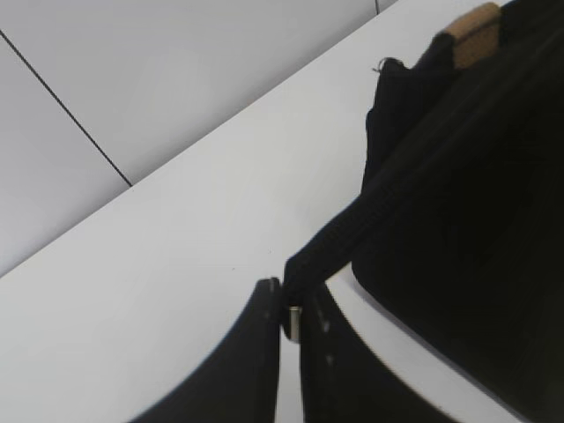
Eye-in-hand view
> Camera distance of the spot at (268, 241)?
(A) 0.378 m
(B) 0.726 m
(C) 1.396 m
(A) 0.378 m
> distance from camera to the spot at (219, 283)?
(A) 0.170 m
(B) 0.355 m
(B) 0.355 m
> Who's closer to the camera, the spot at (353, 285) or the spot at (449, 375)?
(A) the spot at (449, 375)
(B) the spot at (353, 285)
(A) the spot at (449, 375)
